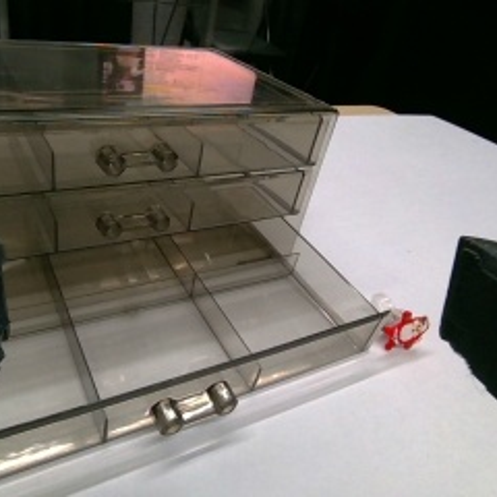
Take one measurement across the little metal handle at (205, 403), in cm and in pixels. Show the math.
True size ~ 3.3 cm
Edges: (156, 420), (232, 395)
Apparent size = sqrt((232 - 156)**2 + (420 - 395)**2) = 80 px
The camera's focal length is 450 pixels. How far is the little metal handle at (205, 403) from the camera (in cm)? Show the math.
Distance = focal length * true size / apparent size = 450 * 3.3 / 80 = 18.6 cm
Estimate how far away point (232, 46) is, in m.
1.927
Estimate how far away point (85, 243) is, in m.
0.219
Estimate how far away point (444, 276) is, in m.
0.317
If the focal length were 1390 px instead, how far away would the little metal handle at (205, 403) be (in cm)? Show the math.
Distance = focal length * true size / apparent size = 1390 * 3.3 / 80 = 57.3 cm
